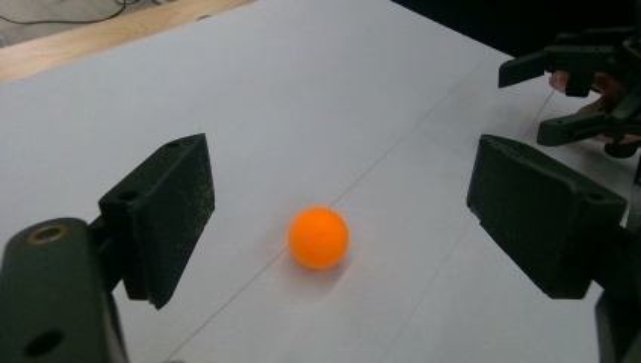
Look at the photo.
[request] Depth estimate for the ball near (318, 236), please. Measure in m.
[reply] The range from the camera to the ball near (318, 236) is 0.202 m.
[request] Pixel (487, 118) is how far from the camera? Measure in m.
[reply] The distance between the camera and pixel (487, 118) comes out to 0.367 m.
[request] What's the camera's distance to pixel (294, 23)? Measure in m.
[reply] From the viewpoint of this photo, pixel (294, 23) is 0.450 m away.
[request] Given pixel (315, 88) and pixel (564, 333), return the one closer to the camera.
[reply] Between pixel (315, 88) and pixel (564, 333), the one closer to the camera is pixel (564, 333).
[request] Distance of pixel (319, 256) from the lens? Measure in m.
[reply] Pixel (319, 256) is at a depth of 0.203 m.
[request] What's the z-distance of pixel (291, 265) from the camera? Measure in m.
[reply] The scene depth at pixel (291, 265) is 0.225 m.
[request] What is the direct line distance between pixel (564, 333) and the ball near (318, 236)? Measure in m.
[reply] The 3D distance between pixel (564, 333) and the ball near (318, 236) comes to 0.182 m.
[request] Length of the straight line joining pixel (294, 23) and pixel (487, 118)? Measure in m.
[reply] Taking depth into account, pixel (294, 23) and pixel (487, 118) are 0.281 m apart.
